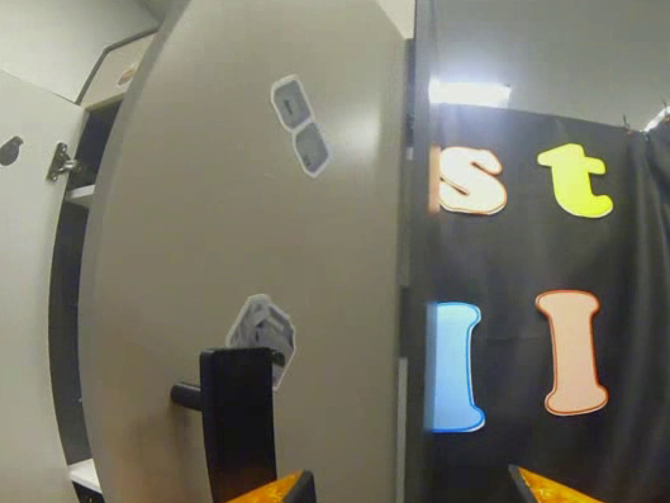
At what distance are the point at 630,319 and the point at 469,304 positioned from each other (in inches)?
16.05

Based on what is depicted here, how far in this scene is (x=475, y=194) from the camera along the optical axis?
899 mm

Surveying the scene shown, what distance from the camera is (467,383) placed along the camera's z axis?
0.68 m

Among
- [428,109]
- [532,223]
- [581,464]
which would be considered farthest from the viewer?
[532,223]

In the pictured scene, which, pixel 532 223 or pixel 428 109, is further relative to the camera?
pixel 532 223

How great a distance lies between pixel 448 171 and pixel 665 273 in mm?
619

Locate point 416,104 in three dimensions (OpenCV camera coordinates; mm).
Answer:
(69, -158, 351)

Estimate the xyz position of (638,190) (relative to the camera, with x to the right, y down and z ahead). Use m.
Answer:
(0.834, -0.232, 0.888)

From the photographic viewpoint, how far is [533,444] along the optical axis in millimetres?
640

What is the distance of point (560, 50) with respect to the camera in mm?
1116

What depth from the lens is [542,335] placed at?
0.73 meters

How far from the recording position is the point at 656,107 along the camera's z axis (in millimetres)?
959

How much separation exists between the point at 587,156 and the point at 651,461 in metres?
0.94

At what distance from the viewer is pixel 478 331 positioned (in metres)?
0.75

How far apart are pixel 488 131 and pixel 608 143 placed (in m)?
0.41

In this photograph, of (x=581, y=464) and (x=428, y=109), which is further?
(x=581, y=464)

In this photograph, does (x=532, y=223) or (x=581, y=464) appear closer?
(x=581, y=464)

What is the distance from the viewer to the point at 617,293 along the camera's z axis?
0.76 metres

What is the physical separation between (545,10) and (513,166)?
822 millimetres

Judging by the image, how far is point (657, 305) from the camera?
28.11 inches

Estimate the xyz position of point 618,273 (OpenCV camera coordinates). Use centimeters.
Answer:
(67.0, 3.8, 78.7)

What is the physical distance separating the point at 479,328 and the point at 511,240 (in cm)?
25.2

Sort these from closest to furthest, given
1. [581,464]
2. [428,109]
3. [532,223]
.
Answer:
[428,109] → [581,464] → [532,223]
